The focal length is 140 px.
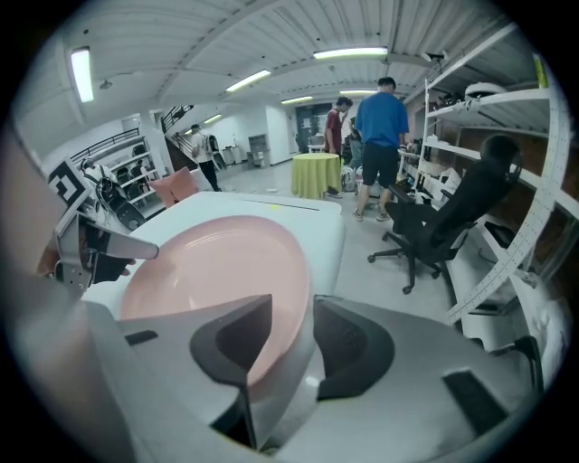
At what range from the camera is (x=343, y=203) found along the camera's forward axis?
2.079 metres

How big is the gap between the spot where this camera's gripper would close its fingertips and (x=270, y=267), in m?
0.051

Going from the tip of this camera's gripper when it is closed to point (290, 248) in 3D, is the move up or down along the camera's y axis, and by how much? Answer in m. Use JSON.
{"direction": "up", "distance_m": 0.030}

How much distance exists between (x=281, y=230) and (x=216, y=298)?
12.0 cm

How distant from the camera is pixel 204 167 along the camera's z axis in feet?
8.882

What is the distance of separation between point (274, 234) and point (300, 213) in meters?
0.126

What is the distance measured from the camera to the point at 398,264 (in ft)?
3.404

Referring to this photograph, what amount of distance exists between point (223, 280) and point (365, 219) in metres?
1.868

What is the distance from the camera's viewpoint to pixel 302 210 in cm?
30.2

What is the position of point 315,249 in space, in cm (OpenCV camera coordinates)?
(3.8, 3.2, 20.1)

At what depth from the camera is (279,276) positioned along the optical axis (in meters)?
0.147

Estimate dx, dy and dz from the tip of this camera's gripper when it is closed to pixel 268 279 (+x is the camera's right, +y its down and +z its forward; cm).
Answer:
(-1.8, 0.6, 4.2)

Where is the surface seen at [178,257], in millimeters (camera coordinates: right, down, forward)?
(-174, 46, 176)

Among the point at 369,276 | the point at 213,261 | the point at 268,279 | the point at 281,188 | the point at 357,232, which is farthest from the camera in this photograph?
the point at 281,188

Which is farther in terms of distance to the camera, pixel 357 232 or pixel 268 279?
pixel 357 232

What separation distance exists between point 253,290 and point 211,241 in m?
0.111

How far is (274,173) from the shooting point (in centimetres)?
415.0

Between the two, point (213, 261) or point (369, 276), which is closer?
point (213, 261)

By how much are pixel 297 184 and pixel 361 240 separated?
3.459 ft

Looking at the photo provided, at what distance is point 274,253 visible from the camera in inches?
6.48

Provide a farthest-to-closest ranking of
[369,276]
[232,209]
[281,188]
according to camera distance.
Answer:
1. [281,188]
2. [369,276]
3. [232,209]

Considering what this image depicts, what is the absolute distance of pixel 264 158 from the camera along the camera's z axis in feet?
16.442

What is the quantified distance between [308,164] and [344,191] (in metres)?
1.243

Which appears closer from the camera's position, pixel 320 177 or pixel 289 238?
pixel 289 238

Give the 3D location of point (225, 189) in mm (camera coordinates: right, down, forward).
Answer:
(-1692, -1022, 3319)

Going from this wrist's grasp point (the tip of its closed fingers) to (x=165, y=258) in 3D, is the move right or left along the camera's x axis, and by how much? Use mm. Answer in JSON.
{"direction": "left", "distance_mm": 187}

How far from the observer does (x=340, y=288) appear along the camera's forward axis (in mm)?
979
